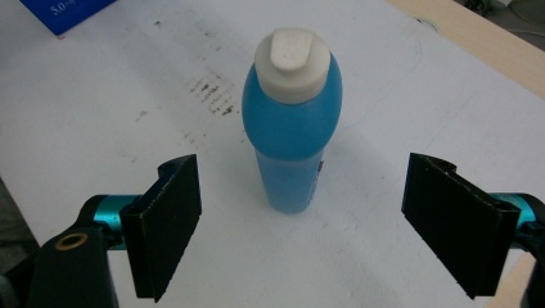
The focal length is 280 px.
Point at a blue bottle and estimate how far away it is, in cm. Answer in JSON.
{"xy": [292, 98], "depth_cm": 12.3}
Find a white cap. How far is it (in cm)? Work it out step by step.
Location: (292, 53)
Endpoints: (292, 28), (292, 103)
Apparent size = 103 - 28 = 75 px
Physical size: about 3.2 cm
Depth = focal length * physical size / apparent size = 280 * 3.2 / 75 = 11.9 cm
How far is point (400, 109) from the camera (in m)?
0.318
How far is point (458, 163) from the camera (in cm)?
29.1
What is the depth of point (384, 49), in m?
0.350
